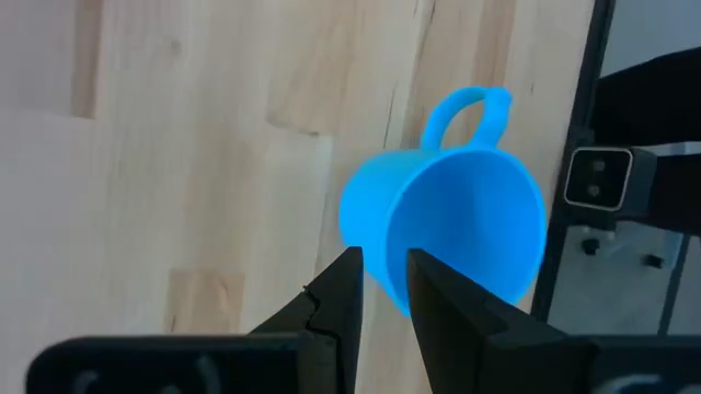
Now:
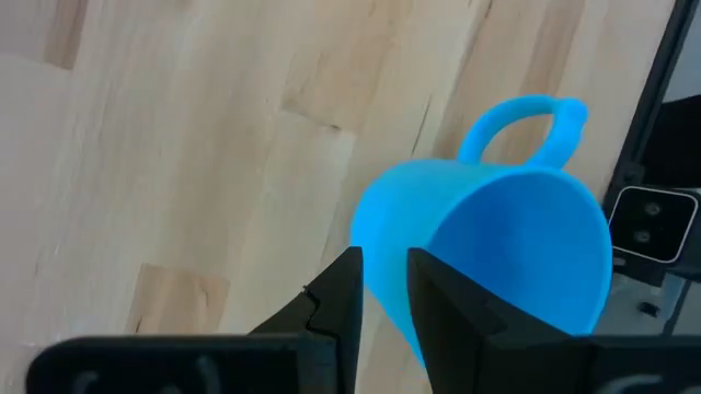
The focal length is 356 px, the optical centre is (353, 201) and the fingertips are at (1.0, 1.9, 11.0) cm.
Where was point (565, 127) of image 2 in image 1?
[493, 112]
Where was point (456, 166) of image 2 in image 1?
[410, 154]
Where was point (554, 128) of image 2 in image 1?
[485, 113]
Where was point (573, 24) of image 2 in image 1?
[509, 19]
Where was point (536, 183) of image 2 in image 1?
[474, 160]
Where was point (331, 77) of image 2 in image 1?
[304, 92]
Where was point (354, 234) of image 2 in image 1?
[342, 222]
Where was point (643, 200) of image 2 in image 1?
[591, 159]
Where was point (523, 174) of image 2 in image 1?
[462, 154]
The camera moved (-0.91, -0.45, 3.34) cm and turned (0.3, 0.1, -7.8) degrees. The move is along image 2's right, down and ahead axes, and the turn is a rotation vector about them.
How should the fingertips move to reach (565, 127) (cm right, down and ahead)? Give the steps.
Same point in image 1: (493, 112)
Lens distortion: small
With the camera's turn undone = (493, 112) rotated by (-0.3, -0.1, 7.8) degrees = (503, 134)
Disparity in x = 503 - 565 = -62 px
Pixels from centre = 503 - 353 = 150 px
Depth = (focal length * move right - pixels from centre * move ahead) / disparity = (356 * (-0.91) - 150 * 3.34) / (-62) = (-323.96 - 501) / (-62) = -824.96 / (-62) = 13.3 cm
Right of the camera = (x - centre x) * depth / focal length = (565 - 353) * 13.3 / 356 = 7.9 cm
Down from the camera = (y - centre y) * depth / focal length = (127 - 201) * 13.3 / 356 = -2.8 cm
From the fingertips = (right, down, depth) - fingertips = (7.9, -2.8, 13.3) - (1.0, 1.9, 11.0) = (6.9, -4.7, 2.3) cm
Between the fingers? no
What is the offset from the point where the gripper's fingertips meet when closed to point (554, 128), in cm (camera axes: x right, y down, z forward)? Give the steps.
Same point in image 1: (485, 113)
Lens distortion: small
With the camera's turn undone = (485, 113) rotated by (-0.3, -0.1, 7.8) degrees = (495, 134)
Disparity in x = 495 - 554 = -59 px
Pixels from centre = 495 - 353 = 142 px
Depth = (focal length * move right - pixels from centre * move ahead) / disparity = (356 * (-0.91) - 142 * 3.34) / (-59) = (-323.96 - 474.28) / (-59) = -798.24 / (-59) = 13.5 cm
Right of the camera = (x - centre x) * depth / focal length = (554 - 353) * 13.5 / 356 = 7.6 cm
Down from the camera = (y - centre y) * depth / focal length = (128 - 201) * 13.5 / 356 = -2.8 cm
From the fingertips = (right, down, depth) - fingertips = (7.6, -2.8, 13.5) - (1.0, 1.9, 11.0) = (6.6, -4.7, 2.5) cm
Between the fingers? no
